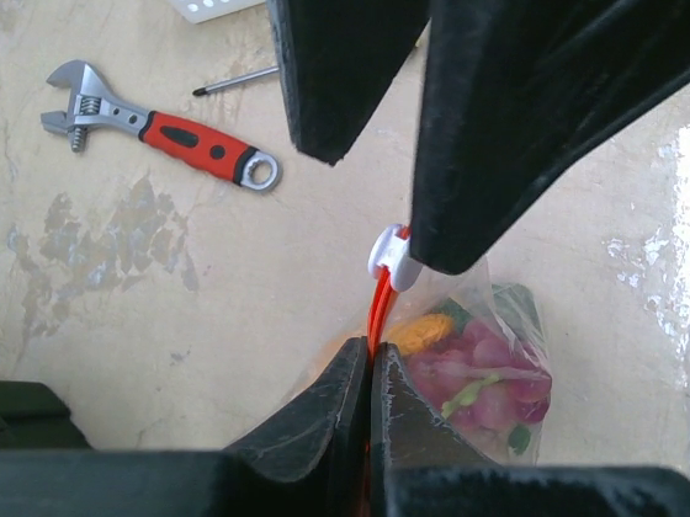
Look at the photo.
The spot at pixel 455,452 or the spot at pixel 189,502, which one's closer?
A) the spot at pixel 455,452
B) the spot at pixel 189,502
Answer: B
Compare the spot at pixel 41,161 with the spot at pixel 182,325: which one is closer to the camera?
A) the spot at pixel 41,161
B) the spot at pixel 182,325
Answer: B
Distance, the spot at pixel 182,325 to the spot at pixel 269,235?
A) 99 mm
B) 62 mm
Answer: A
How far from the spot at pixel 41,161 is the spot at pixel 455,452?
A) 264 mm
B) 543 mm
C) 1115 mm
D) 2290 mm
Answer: B
